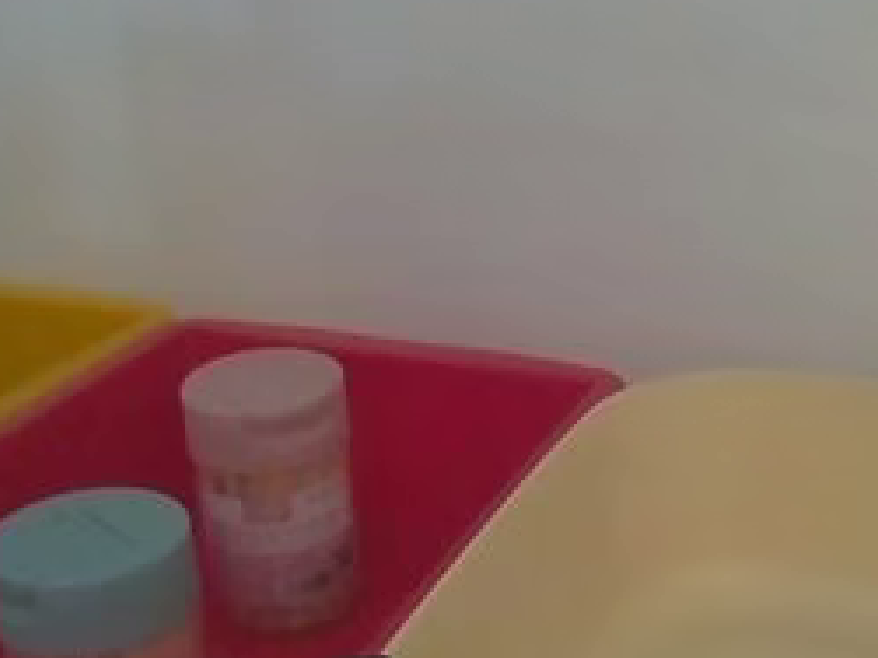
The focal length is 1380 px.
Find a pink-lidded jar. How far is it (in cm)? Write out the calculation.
Pixel: (264, 411)
Opposite edges: (259, 352), (287, 628)
Apparent span = √((287 − 259)² + (628 − 352)²) = 277 px
Actual span ≈ 8.6 cm
Distance from the camera = focal length × actual span ÷ apparent span = 1380 × 8.6 ÷ 277 = 42.8 cm
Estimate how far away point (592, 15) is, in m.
0.481
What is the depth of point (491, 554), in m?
0.352
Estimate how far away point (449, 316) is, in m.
0.544
